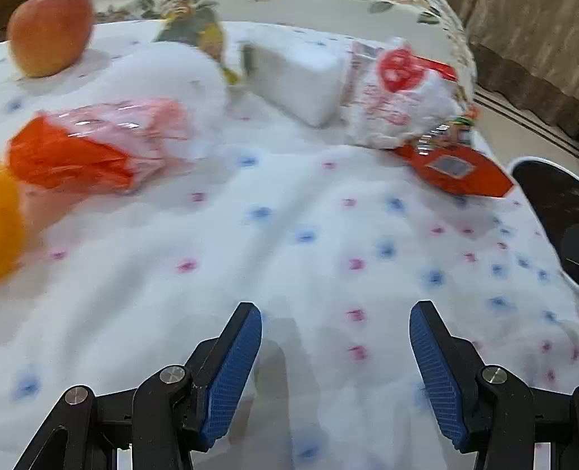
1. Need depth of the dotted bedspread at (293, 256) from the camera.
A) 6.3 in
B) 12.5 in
A) 6.3 in
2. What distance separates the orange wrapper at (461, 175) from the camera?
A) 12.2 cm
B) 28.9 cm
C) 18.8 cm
C) 18.8 cm
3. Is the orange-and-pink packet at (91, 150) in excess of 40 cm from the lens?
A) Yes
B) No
B) No
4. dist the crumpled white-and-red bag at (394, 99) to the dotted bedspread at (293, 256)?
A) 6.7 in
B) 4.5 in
B) 4.5 in
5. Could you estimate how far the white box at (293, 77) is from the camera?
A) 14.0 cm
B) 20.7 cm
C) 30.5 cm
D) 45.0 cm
B) 20.7 cm
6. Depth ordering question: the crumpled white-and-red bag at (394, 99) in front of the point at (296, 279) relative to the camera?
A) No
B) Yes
A) No
